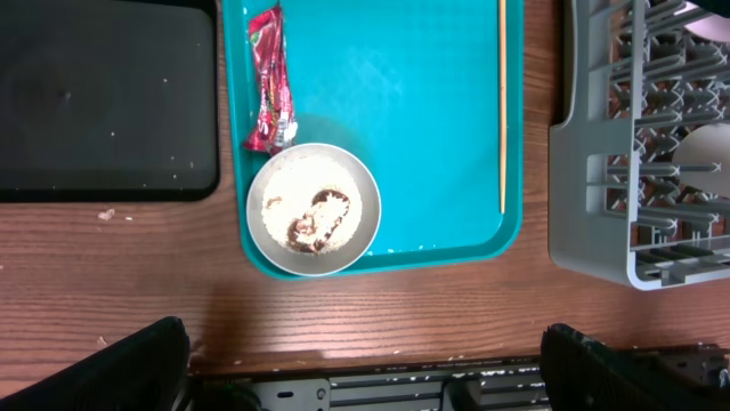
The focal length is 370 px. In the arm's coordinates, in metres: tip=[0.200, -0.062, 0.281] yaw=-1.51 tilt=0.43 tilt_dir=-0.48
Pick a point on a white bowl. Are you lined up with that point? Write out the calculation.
White bowl: pixel (298, 263)
Where the gripper would land: (300, 217)
Gap right in the image ≈ -0.003 m
Gap up in the image ≈ -0.042 m
Image right, in the arm's axes = (cos(yaw), sin(yaw)) = (cos(-1.51), sin(-1.51)) = (0.061, -0.998)
Image up, in the arm's axes = (-sin(yaw), cos(yaw)) = (0.998, 0.061)
Move = gap right × image right + gap up × image up = -0.003 × (0.061, -0.998) + (-0.042) × (0.998, 0.061) = (-0.042, 0.000) m
New position = tip + move = (0.200, -0.062) + (-0.042, 0.000) = (0.158, -0.062) m
Distance to move = √((-0.042)² + 0.000²) = 0.042 m
Lined up (within 0.02 m)? 0.042 ≥ 0.02, so no
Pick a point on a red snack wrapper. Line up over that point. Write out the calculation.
Red snack wrapper: pixel (272, 136)
Where the gripper would land: (300, 217)
Gap right in the image ≈ -0.026 m
Gap up in the image ≈ 0.074 m
Image right, in the arm's axes = (cos(yaw), sin(yaw)) = (cos(-1.51), sin(-1.51)) = (0.061, -0.998)
Image up, in the arm's axes = (-sin(yaw), cos(yaw)) = (0.998, 0.061)
Move = gap right × image right + gap up × image up = -0.026 × (0.061, -0.998) + 0.074 × (0.998, 0.061) = (0.072, 0.030) m
New position = tip + move = (0.200, -0.062) + (0.072, 0.030) = (0.272, -0.032) m
Distance to move = √(0.072² + 0.030²) = 0.078 m
Already lined up (within 0.02 m)? 0.078 ≥ 0.02, so no
